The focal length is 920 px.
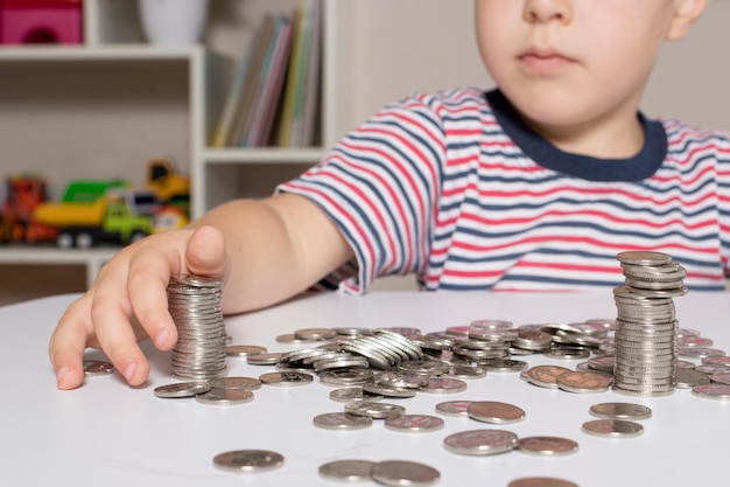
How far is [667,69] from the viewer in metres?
2.40

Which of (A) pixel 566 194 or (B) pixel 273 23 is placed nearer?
(A) pixel 566 194

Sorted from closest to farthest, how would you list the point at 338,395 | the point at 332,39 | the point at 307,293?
the point at 338,395 < the point at 307,293 < the point at 332,39

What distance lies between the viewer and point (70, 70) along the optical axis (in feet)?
8.86

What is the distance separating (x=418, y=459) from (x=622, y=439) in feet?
0.36

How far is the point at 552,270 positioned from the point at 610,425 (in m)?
0.74

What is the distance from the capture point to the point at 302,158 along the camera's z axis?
7.43 feet

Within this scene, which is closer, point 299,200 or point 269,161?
point 299,200

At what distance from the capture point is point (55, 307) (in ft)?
2.97

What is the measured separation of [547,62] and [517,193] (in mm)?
182

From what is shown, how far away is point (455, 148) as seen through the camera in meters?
1.28

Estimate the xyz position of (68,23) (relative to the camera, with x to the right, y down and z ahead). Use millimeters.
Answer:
(-776, -573, 2412)

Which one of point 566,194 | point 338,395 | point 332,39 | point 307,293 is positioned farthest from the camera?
point 332,39

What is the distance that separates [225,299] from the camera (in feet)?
2.74

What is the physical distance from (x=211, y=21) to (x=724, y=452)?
7.72 feet

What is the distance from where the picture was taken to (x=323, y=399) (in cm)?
55

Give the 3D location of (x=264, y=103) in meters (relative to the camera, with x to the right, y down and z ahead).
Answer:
(-0.25, -0.35, 2.30)

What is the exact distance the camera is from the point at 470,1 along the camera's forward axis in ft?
8.00

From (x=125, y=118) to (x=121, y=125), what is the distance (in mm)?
23

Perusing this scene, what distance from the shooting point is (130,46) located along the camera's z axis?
2320mm

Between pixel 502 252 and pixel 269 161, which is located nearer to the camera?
pixel 502 252

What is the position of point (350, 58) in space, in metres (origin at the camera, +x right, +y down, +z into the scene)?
(-0.04, -0.49, 2.45)

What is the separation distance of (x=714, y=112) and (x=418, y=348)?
201 cm
